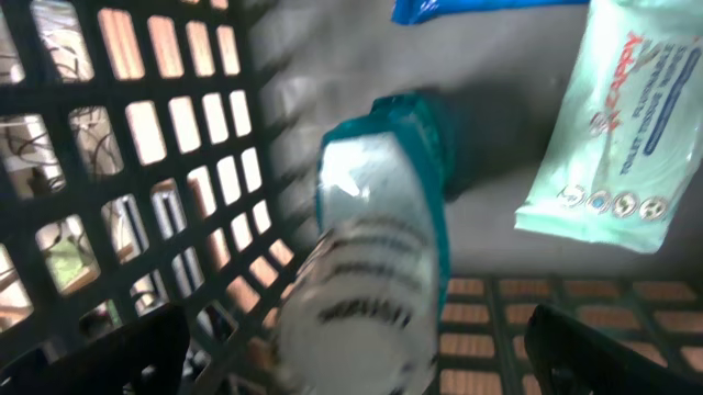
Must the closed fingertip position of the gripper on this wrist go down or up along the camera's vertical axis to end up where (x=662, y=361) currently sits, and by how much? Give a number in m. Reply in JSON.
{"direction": "down", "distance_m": 0.041}

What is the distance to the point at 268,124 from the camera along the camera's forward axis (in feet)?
0.758

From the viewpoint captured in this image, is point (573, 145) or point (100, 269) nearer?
point (100, 269)

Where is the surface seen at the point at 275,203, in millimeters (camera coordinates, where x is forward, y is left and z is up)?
(242, 53, -3)

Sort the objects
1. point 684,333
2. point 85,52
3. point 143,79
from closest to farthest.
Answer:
point 85,52 → point 143,79 → point 684,333

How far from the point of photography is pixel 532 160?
0.683 ft

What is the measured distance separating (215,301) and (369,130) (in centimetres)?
13.6

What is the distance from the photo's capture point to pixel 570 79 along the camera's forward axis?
7.53 inches

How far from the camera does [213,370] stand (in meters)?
0.167

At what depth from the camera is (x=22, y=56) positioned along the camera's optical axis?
0.109 m

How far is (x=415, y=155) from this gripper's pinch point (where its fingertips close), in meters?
0.050

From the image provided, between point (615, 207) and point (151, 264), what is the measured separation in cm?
23.0

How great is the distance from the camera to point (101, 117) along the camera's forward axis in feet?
0.439

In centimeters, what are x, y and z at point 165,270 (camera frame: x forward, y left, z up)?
(16.0, 8.5, -3.2)

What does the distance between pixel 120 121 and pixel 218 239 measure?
7.8cm

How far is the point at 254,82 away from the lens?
221 millimetres

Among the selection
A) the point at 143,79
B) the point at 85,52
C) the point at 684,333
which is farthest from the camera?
the point at 684,333

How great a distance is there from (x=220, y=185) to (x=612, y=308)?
0.223 m

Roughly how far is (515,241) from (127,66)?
0.224 m

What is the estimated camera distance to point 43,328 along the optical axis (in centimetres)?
11.4

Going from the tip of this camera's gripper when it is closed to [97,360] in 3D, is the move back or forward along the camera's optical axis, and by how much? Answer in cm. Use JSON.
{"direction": "back", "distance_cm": 3.0}

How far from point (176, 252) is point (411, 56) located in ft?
0.533

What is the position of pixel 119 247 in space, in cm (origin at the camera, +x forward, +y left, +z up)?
(14.0, 9.3, -1.9)

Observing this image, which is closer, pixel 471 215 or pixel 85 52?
pixel 85 52

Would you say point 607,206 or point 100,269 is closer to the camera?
point 100,269

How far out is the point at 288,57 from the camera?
219 mm

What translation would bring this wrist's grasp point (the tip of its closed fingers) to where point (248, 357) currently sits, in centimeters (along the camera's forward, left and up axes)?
(8.5, 5.2, -4.7)
